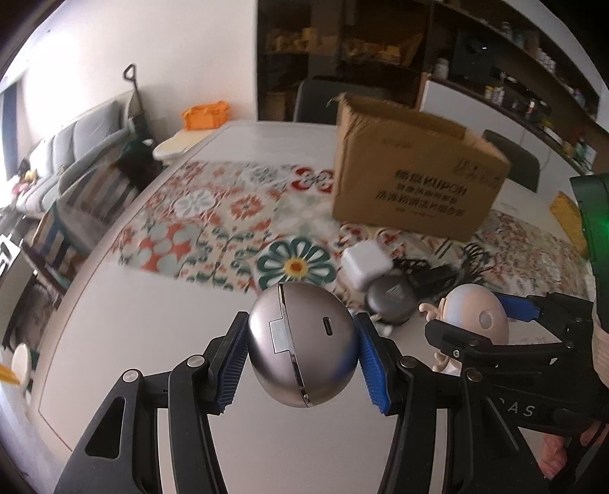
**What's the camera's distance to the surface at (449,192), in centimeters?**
The depth is 24.3 cm.

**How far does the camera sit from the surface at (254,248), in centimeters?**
It's 28.0 cm away.

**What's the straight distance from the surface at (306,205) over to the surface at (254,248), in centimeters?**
Straight line: 10.9 cm.

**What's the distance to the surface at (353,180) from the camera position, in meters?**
Estimated at 0.259 m.

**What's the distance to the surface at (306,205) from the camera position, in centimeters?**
Close to 33.9 cm.

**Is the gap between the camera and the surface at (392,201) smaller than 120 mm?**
No

